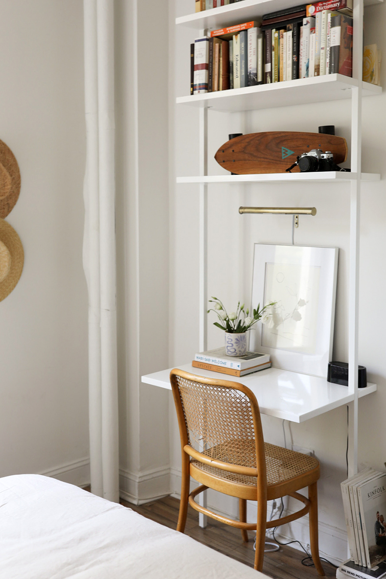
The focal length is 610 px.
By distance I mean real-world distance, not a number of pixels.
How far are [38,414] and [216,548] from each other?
1.07m

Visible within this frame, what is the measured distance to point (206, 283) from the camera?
9.20 feet

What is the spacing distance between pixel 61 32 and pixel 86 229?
99cm

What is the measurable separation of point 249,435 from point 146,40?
192cm

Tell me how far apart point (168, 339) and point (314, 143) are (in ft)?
4.37

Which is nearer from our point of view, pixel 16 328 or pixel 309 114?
pixel 309 114

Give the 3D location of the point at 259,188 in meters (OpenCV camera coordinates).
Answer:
(0.29, -0.44, 2.68)

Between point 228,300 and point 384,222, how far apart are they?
0.87 meters

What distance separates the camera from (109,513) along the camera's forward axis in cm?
159

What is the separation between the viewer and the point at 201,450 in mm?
2652

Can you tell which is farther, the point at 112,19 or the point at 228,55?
the point at 112,19

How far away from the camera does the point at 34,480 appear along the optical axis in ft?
5.87

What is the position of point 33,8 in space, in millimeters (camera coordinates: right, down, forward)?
(-760, -1335, 2850)

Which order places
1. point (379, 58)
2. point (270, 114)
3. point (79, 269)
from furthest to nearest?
1. point (79, 269)
2. point (270, 114)
3. point (379, 58)

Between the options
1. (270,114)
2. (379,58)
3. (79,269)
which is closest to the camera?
(379,58)

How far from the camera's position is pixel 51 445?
312 cm

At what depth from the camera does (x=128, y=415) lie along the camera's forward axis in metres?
3.11

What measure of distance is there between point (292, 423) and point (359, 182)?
107 cm

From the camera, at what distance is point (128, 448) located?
3126 millimetres

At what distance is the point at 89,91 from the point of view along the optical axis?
112 inches

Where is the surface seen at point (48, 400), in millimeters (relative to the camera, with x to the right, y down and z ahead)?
(-724, 559, 3090)

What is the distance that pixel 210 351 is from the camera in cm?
259

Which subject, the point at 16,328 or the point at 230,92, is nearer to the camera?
the point at 230,92
